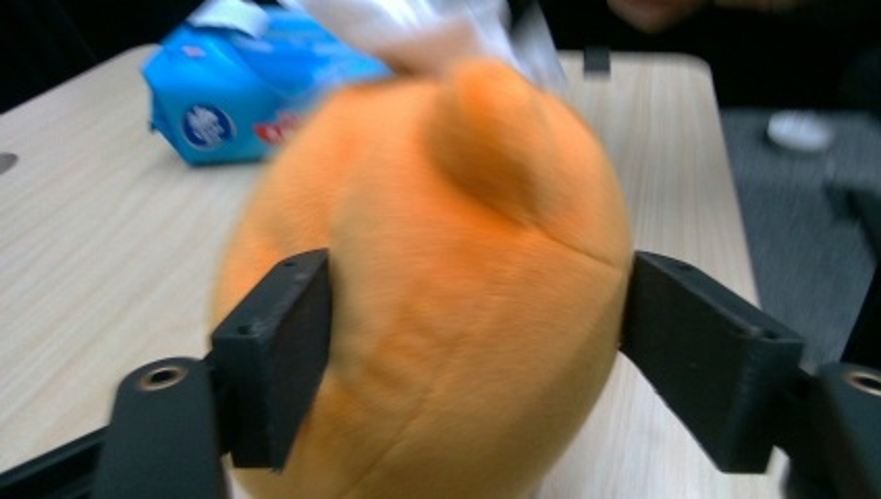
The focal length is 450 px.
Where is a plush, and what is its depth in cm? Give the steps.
Position in the image: (441, 177)
Opposite edges: (219, 278), (628, 278)
Span in the image = 628 − 219 = 409 px
Physical span ≈ 8.7 cm
Depth = focal length × physical span ÷ span in the image = 450 × 8.7 ÷ 409 = 9.6 cm
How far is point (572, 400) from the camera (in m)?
0.098
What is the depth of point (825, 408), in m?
0.058
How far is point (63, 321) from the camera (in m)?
0.222
